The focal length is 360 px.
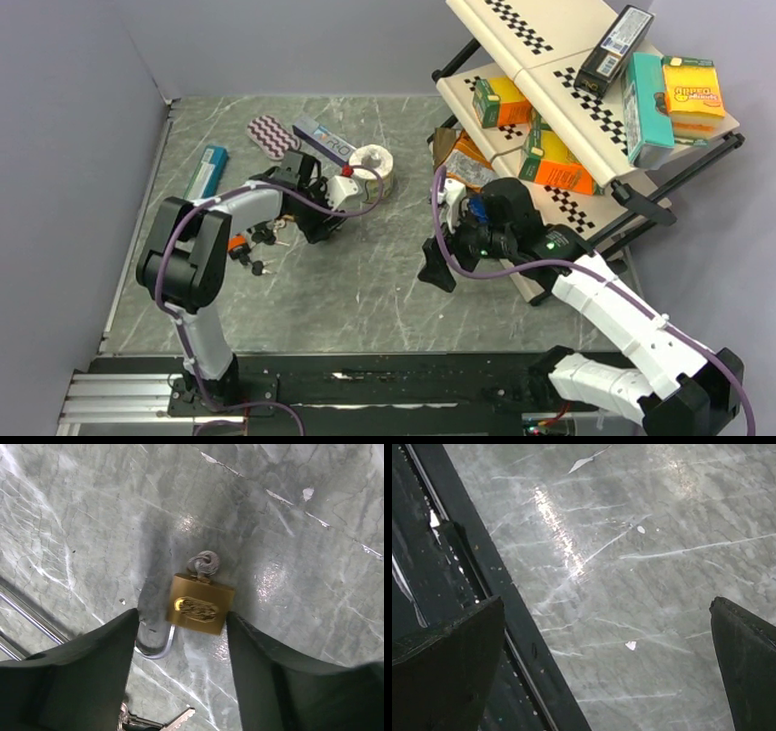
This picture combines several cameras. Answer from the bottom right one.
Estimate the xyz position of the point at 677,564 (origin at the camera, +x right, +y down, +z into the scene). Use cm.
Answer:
(8.4, -2.1, 31.4)

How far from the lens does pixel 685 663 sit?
1.034 feet

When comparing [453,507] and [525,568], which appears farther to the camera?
[453,507]

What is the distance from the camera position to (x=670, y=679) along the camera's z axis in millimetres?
320

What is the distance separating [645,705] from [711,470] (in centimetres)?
22.0

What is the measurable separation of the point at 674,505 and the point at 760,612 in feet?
0.394

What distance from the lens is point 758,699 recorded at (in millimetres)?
97

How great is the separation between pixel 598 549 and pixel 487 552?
0.116 m

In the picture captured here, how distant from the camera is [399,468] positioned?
0.391m

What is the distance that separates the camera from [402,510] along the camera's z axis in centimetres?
39.0

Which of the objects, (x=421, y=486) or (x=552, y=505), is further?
(x=421, y=486)

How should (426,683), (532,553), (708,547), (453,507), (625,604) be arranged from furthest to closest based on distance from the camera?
(453,507) → (532,553) → (625,604) → (708,547) → (426,683)

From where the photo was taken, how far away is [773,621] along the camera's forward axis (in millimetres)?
293

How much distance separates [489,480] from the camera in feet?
1.193

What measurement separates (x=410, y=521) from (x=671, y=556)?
27.3cm

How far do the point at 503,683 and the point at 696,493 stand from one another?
25.7 cm

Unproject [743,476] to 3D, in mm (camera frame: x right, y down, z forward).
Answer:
(140, -97, 296)

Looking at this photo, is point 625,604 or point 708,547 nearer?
point 708,547

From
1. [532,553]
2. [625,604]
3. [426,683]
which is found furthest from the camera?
[532,553]

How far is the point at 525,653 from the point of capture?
0.362 metres

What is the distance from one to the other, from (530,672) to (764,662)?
0.963ft

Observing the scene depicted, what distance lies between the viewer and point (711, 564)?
306 mm

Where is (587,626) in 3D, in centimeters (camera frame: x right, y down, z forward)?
(0.4, 3.6, 34.0)
